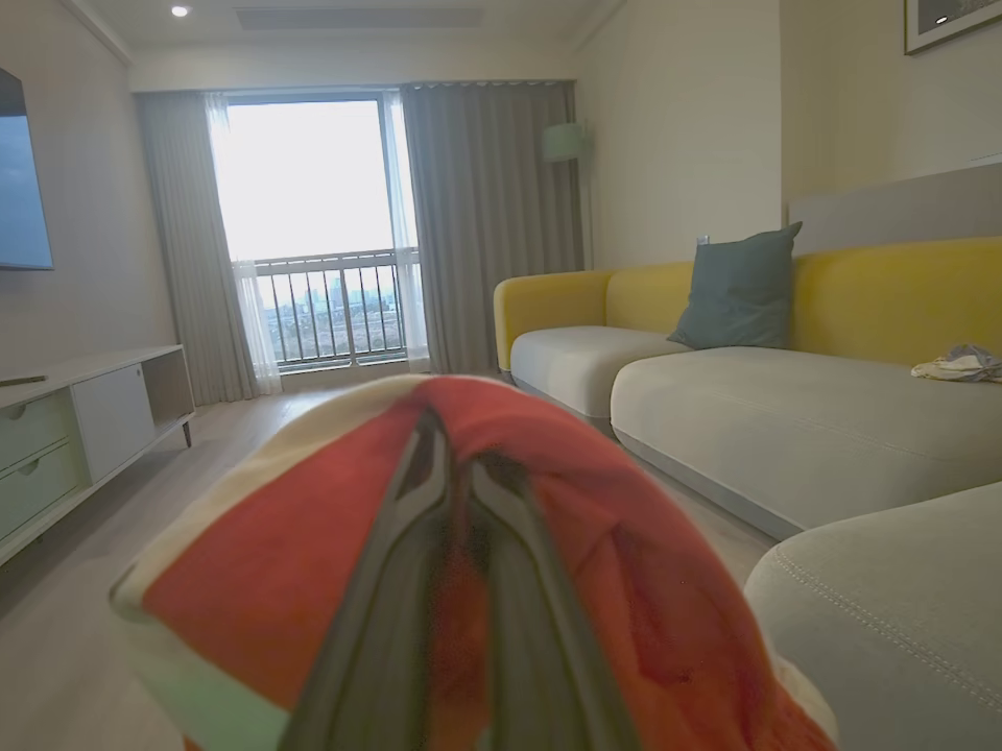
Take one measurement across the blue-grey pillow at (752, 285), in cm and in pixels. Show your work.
True size ≈ 38.0 cm
Edges: (692, 280), (793, 290)
Size in pixels = sqrt((793 - 692)^2 + (290 - 280)^2) = 101 px
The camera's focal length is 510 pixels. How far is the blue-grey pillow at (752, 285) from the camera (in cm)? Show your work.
Distance = focal length * true size / size in pixels = 510 * 38.0 / 101 = 191.9 cm
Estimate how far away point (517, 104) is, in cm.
373.7
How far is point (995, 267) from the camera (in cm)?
113.4
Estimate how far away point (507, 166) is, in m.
3.793
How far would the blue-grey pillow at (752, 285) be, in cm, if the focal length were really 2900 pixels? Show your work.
Distance = focal length * true size / size in pixels = 2900 * 38.0 / 101 = 1091.1 cm
